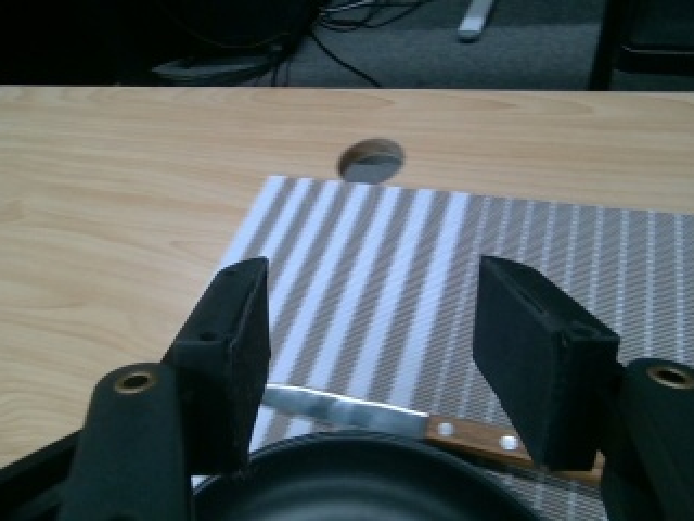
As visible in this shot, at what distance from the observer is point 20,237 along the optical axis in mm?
388

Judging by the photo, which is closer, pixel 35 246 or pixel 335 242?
pixel 335 242

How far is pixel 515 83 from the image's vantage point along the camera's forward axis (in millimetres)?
1340

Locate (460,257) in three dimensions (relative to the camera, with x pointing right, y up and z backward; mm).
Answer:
(67, 2, -280)

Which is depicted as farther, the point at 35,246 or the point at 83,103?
the point at 83,103

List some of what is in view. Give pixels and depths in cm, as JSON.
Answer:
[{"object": "knife", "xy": [395, 417], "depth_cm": 23.2}, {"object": "black plate", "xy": [363, 483], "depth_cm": 20.9}]

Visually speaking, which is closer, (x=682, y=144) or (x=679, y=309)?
(x=679, y=309)

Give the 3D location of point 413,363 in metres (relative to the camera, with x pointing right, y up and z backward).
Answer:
(0.035, -0.054, -0.249)

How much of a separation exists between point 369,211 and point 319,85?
1351 millimetres

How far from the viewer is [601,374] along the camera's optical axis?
2.75 inches

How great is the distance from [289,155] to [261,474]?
24.1 cm

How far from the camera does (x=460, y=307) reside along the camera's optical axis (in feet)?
0.858

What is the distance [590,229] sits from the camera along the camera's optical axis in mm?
272

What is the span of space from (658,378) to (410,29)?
1.761 meters

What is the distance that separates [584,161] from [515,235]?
73 millimetres

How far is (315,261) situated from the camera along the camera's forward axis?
0.994 feet

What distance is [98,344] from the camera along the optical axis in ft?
0.995

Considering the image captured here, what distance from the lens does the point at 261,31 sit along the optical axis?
62.32 inches
